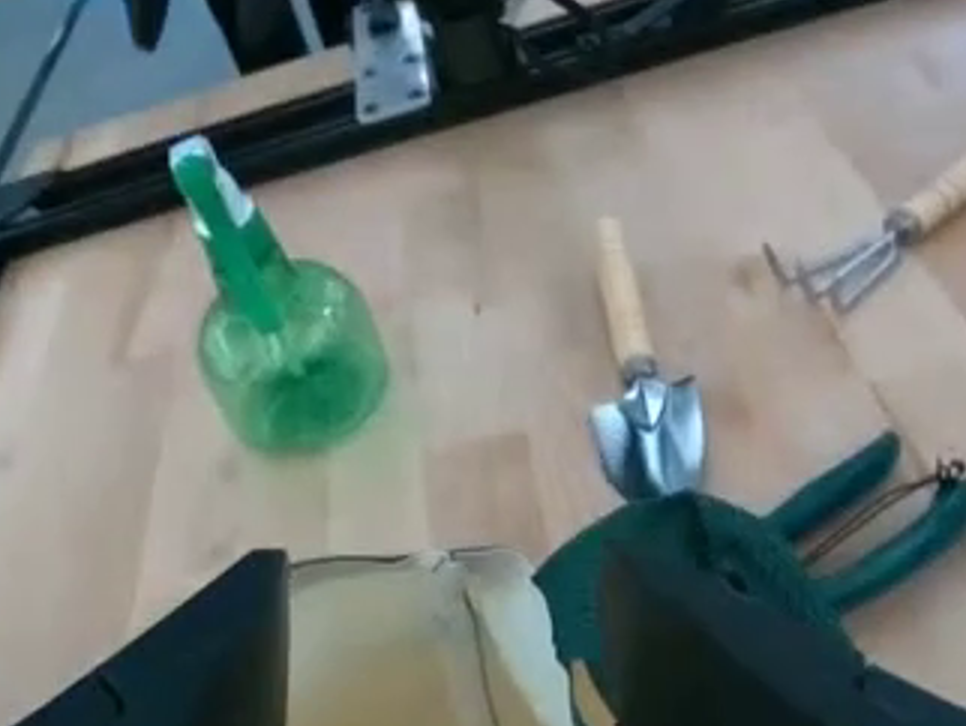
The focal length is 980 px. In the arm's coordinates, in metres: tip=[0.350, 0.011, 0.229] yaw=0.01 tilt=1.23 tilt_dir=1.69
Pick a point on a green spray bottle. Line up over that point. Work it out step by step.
Green spray bottle: pixel (292, 364)
Spot straight below the gripper: below the picture
Offset right in the picture ≈ -0.089 m
Offset up in the picture ≈ 0.277 m
Picture right, in the arm's axes = (cos(yaw), sin(yaw)) = (cos(0.01), sin(0.01)) = (1.000, 0.010)
Picture up, in the arm's axes = (-sin(yaw), cos(yaw)) = (-0.010, 1.000)
Move = offset right × picture right + offset up × picture up = -0.089 × (1.000, 0.010) + 0.277 × (-0.010, 1.000) = (-0.092, 0.276) m
New position = tip + move = (0.350, 0.011) + (-0.092, 0.276) = (0.258, 0.287) m
Length of the move = √((-0.092)² + 0.276²) = 0.291 m
Lined up before moving (within 0.02 m)? 0.291 ≥ 0.02, so no
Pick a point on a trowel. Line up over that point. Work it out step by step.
Trowel: pixel (646, 427)
Spot straight below the gripper: below the picture
Offset right in the picture ≈ 0.053 m
Offset up in the picture ≈ 0.230 m
Picture right, in the arm's axes = (cos(yaw), sin(yaw)) = (cos(0.01), sin(0.01)) = (1.000, 0.010)
Picture up, in the arm's axes = (-sin(yaw), cos(yaw)) = (-0.010, 1.000)
Move = offset right × picture right + offset up × picture up = 0.053 × (1.000, 0.010) + 0.230 × (-0.010, 1.000) = (0.051, 0.231) m
New position = tip + move = (0.350, 0.011) + (0.051, 0.231) = (0.401, 0.242) m
Length of the move = √(0.051² + 0.231²) = 0.237 m
Lined up before moving (within 0.02 m)? 0.237 ≥ 0.02, so no
